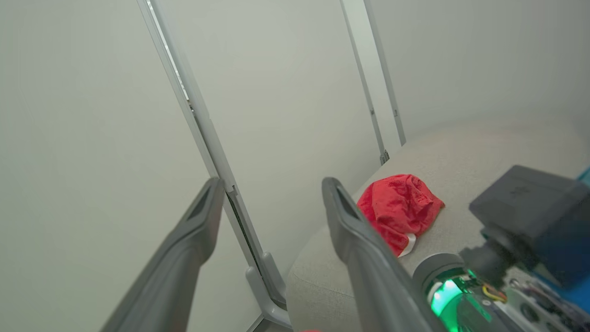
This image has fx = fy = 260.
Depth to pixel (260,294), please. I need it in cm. 82.5 cm
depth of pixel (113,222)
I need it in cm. 53.9 cm
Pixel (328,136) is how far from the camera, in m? 1.189 m
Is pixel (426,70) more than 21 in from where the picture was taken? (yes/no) yes
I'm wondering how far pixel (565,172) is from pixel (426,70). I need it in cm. 81.3 cm
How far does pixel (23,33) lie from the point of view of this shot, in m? 0.446 m
